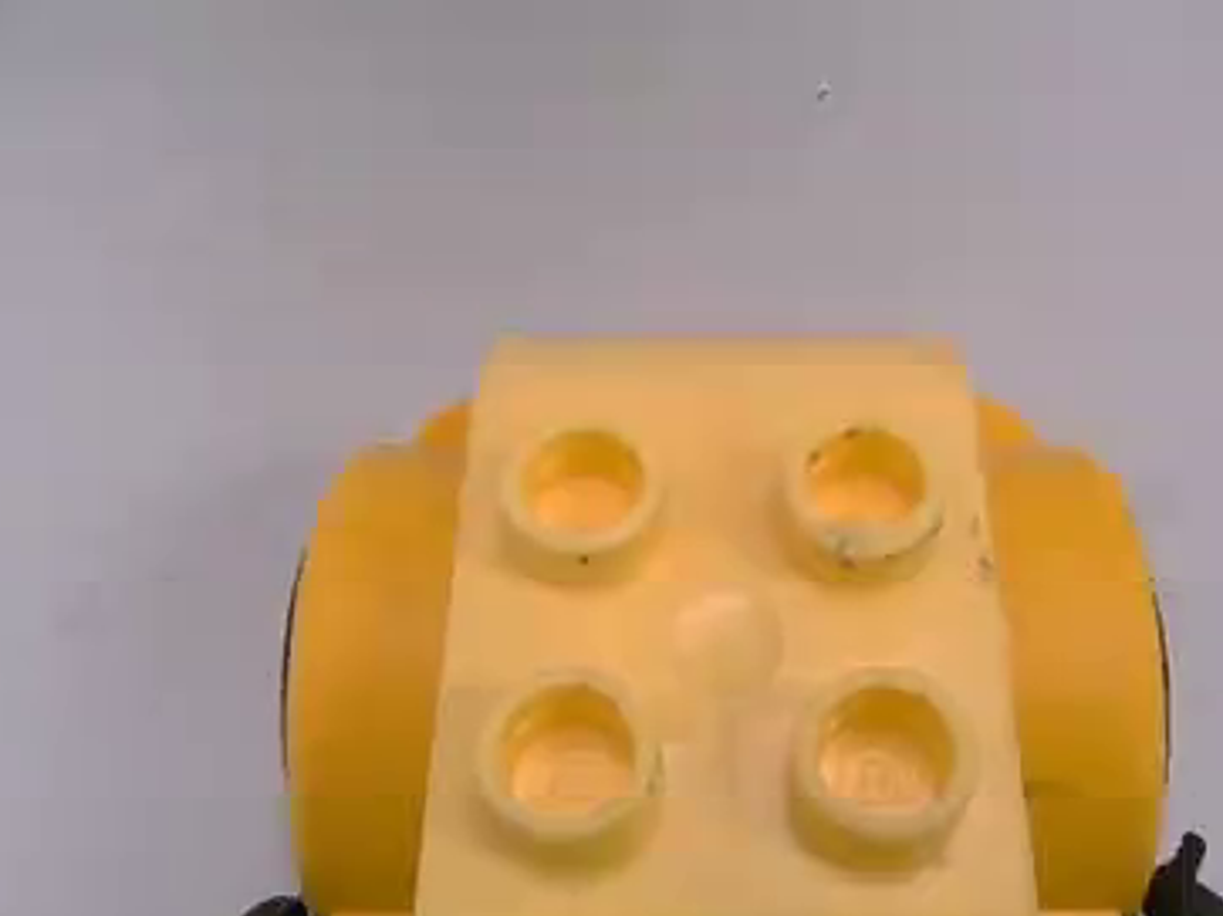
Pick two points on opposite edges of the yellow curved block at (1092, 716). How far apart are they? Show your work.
Actual span ~ 3.1 cm
Opposite edges: (1059, 450), (1116, 909)
Apparent span = sqrt((1116 - 1059)**2 + (909 - 450)**2) = 463 px
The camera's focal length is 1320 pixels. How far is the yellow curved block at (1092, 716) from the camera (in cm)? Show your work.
Distance = focal length * actual span / apparent span = 1320 * 3.1 / 463 = 8.8 cm
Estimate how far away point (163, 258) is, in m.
0.141
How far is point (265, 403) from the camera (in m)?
0.131
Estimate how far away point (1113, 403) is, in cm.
13.3
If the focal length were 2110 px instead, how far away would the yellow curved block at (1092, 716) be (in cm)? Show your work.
Distance = focal length * actual span / apparent span = 2110 * 3.1 / 463 = 14.1 cm
